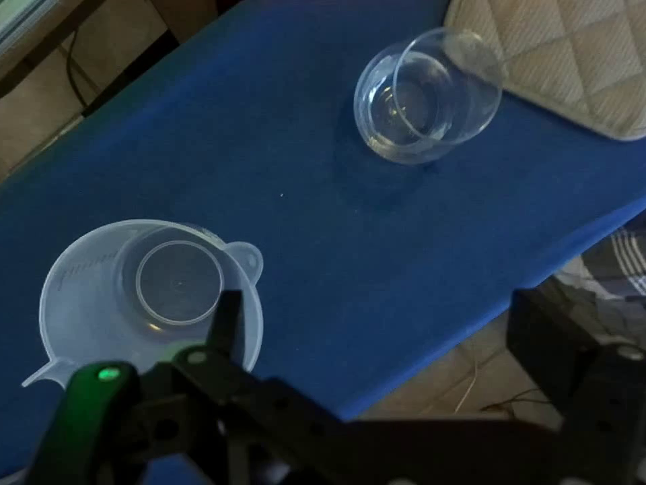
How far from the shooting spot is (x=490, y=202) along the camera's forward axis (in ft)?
1.428

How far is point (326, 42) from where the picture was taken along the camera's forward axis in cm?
38.6

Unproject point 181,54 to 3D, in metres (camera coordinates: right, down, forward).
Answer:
(-0.110, -0.146, 0.378)

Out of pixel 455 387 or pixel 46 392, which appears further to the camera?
pixel 455 387

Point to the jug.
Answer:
(87, 296)

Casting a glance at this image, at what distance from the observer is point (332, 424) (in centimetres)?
8.8

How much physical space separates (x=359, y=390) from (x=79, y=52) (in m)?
0.998

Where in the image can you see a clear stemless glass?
(423, 102)

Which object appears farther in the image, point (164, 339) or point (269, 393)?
point (164, 339)

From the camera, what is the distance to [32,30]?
0.430 m

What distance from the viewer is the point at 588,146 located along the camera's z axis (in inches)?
17.21

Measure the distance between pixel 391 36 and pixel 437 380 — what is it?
1.338 meters

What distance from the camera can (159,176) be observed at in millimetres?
388

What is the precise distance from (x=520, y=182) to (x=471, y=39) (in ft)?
0.414

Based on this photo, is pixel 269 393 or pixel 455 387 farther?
pixel 455 387

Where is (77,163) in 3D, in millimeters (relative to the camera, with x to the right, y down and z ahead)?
(-194, -63, 377)

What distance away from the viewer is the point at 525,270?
0.453 metres

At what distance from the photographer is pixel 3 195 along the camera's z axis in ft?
1.219

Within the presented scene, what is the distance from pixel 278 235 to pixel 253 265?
0.033 meters
